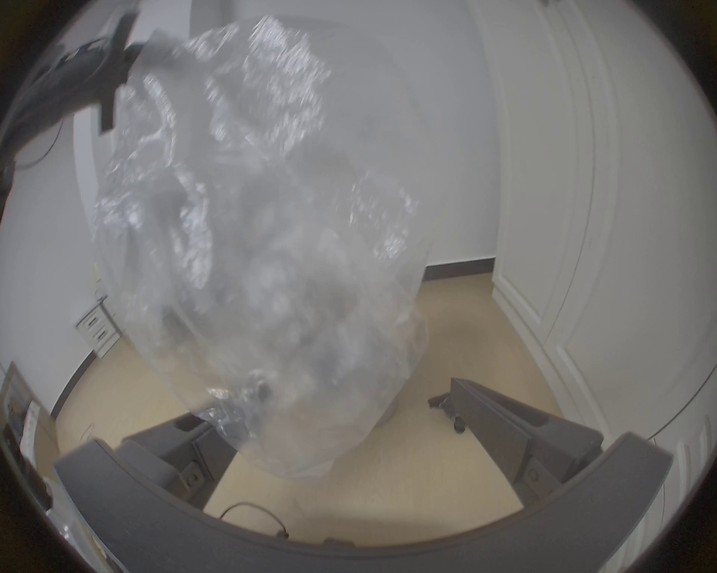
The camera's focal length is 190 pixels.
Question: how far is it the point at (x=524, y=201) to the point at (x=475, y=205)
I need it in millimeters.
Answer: around 362 millimeters

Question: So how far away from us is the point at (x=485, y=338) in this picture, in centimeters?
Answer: around 63.1 centimeters

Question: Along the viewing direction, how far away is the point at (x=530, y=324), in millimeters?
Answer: around 502 millimeters

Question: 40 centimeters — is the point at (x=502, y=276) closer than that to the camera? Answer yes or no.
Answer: no

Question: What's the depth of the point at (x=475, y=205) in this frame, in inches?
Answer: around 31.0 inches

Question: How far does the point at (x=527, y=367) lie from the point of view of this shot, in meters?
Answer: around 0.483 meters

